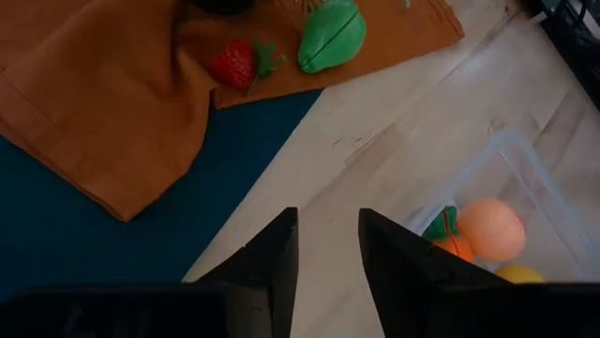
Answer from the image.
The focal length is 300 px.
Which side should I shove the teal cloth at 67,247 from, right or left, so it slides out of the frame across the more distant side edge?
Answer:
left
Which way, right or left, should you tell someone standing in front of the camera and facing it to turn so the teal cloth at 67,247 is straight ahead?
Answer:
right
